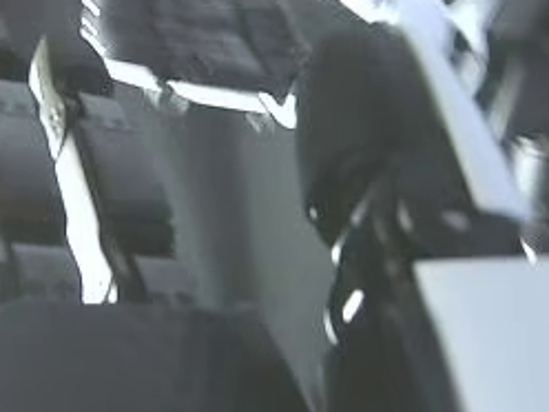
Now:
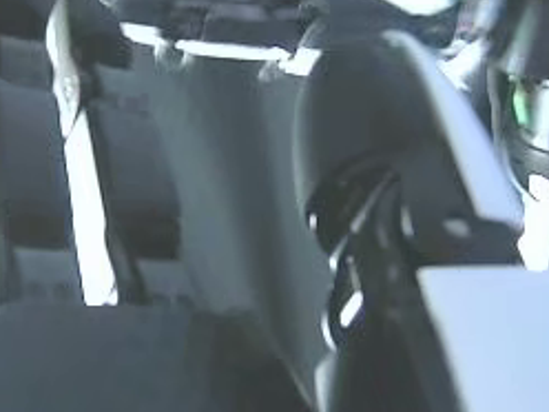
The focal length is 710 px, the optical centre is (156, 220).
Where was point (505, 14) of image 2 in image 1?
[489, 77]
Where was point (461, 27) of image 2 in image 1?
hidden
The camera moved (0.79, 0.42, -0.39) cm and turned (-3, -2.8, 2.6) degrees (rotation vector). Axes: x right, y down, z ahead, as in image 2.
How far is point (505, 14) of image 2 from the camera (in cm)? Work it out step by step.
In image 1: (489, 77)
Lens distortion: too large to triangulate
Estimated depth ≈ 38.9 cm
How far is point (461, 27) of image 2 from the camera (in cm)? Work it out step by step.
In image 1: hidden, so can't triangulate
Estimated depth ≈ 38.5 cm
